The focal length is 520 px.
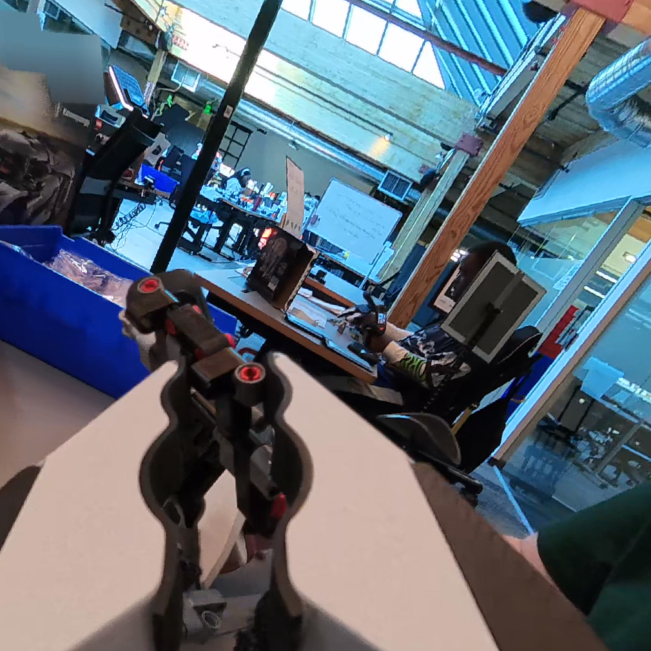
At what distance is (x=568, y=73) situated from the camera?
4125 mm

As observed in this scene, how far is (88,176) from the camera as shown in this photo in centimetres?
235.1

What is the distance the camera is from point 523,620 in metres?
0.068

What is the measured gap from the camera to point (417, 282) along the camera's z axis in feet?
14.044

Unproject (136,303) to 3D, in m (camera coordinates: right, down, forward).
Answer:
(-0.057, -0.006, 0.148)

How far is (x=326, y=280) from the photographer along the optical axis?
3364 mm

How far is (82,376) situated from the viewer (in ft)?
1.740

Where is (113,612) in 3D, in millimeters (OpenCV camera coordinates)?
(-28, 37, 58)

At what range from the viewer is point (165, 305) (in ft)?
0.479

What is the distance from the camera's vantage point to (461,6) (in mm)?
5755

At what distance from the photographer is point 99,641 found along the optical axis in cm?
5.5
